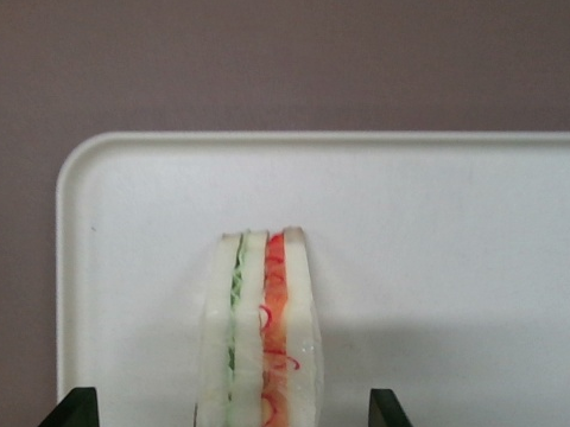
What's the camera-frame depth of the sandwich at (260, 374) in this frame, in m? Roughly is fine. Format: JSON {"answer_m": 0.18}
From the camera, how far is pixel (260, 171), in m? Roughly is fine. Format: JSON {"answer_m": 0.27}
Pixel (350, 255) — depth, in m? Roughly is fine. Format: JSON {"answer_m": 0.26}
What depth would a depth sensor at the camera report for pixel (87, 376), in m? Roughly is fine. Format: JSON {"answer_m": 0.25}
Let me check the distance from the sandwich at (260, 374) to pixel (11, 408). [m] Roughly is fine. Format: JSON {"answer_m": 0.17}
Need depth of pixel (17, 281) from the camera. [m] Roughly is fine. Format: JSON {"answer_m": 0.26}
